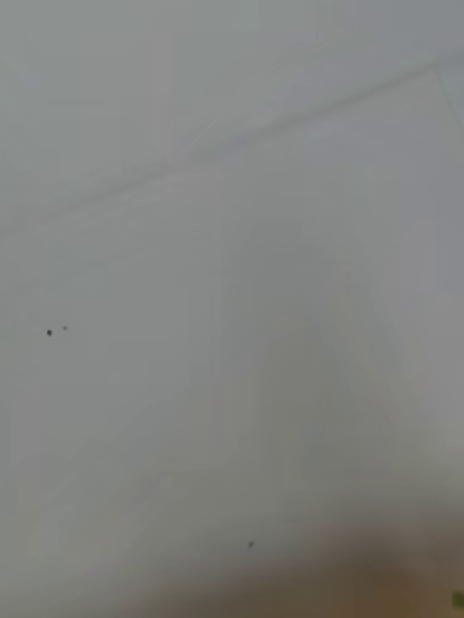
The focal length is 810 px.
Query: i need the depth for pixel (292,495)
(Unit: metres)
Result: 0.293
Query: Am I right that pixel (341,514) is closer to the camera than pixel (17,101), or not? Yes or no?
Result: no
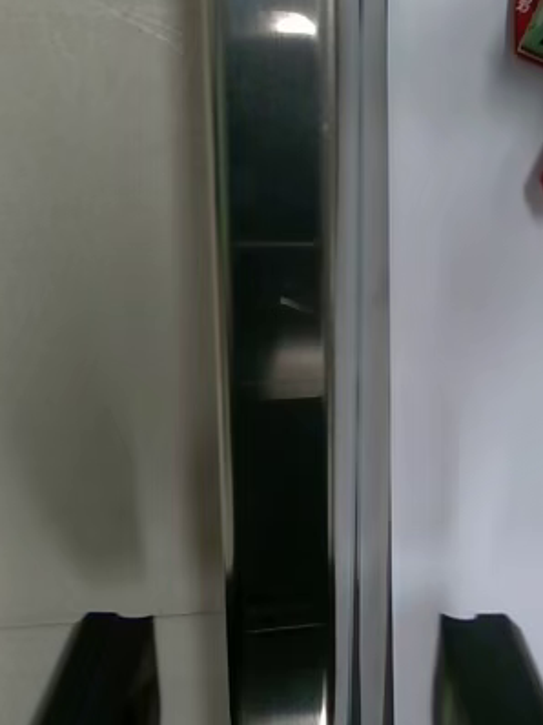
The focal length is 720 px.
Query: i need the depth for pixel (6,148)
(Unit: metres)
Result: 0.097
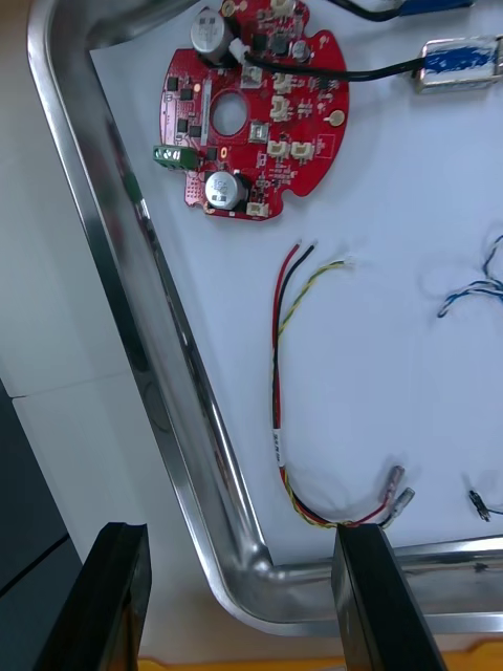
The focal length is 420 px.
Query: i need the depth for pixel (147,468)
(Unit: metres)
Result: 0.260
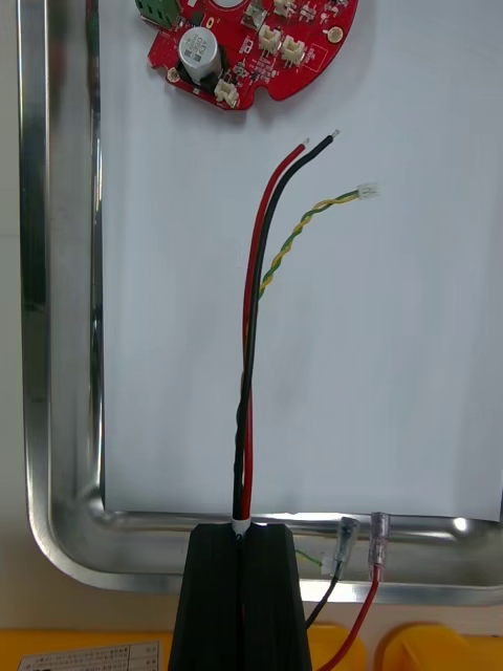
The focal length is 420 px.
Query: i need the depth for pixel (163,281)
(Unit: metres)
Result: 0.200
